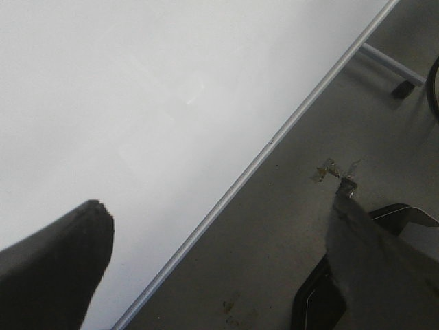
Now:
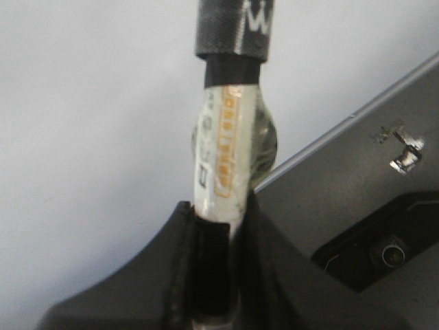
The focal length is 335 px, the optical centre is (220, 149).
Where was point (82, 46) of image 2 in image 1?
[63, 115]
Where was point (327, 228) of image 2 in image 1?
[299, 271]
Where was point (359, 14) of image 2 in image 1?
[247, 69]
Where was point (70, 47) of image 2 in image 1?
[54, 117]
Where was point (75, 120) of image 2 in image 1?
[60, 172]
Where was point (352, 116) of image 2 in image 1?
[269, 143]
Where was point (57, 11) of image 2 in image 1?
[45, 93]
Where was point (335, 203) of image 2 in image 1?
[299, 245]
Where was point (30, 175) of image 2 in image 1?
[28, 225]
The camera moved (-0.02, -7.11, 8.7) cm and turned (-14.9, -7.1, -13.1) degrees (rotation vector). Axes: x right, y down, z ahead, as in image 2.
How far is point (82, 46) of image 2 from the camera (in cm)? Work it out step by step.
Same point in image 1: (63, 115)
Lens distortion: small
Without the rotation = (63, 115) rotated by (14.9, 7.1, 13.1) degrees = (123, -5)
Shift in y = -5 - 46 = -51 px
Pixels from centre = -5 - 149 = -154 px
Depth = (focal length * move down - pixels from centre * move ahead) / shift = (335 * (-7.11) - (-154) * 8.7) / (-51) = (-2381.85 - (-1339.8)) / (-51) = -1042.05 / (-51) = 20.4 cm
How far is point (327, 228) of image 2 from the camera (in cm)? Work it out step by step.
Same point in image 1: (299, 271)
Lens distortion: small
Without the rotation = (299, 271) rotated by (14.9, 7.1, 13.1) degrees = (318, 200)
Shift in y = 200 - 228 = -28 px
Pixels from centre = 200 - 149 = 51 px
Depth = (focal length * move down - pixels from centre * move ahead) / shift = (335 * (-7.11) - 51 * 8.7) / (-28) = (-2381.85 - 443.7) / (-28) = -2825.55 / (-28) = 100.9 cm
